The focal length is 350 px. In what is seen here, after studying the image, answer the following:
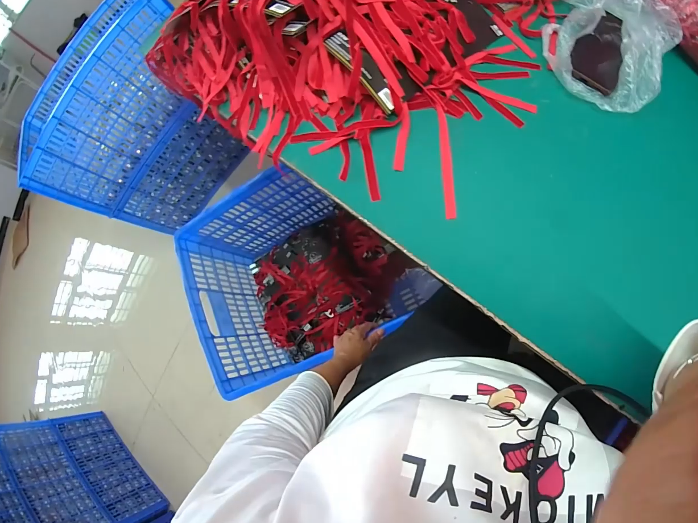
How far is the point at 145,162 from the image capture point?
1.346 metres

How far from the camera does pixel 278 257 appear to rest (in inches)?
51.78

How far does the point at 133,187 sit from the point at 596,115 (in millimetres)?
1705

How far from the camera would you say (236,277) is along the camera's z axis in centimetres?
130.5

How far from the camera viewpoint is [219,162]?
5.379 feet

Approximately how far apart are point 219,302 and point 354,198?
874 mm

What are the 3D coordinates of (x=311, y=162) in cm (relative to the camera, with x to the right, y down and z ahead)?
(-4.9, -11.7, 41.0)

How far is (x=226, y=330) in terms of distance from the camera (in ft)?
3.475

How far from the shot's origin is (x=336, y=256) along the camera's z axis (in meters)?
1.110

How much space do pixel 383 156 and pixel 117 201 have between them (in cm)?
158.3

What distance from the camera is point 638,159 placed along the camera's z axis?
1.002ft

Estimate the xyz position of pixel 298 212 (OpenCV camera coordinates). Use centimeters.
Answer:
(-18.6, -17.3, 123.7)

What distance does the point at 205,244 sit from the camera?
1.160 m

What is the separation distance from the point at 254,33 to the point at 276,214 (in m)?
0.834

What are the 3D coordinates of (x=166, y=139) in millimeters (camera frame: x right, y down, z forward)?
(-857, -523, 1349)

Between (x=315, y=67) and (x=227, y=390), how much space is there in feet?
2.770

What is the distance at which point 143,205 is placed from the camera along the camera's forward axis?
5.244ft

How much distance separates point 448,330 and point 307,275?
0.767 m
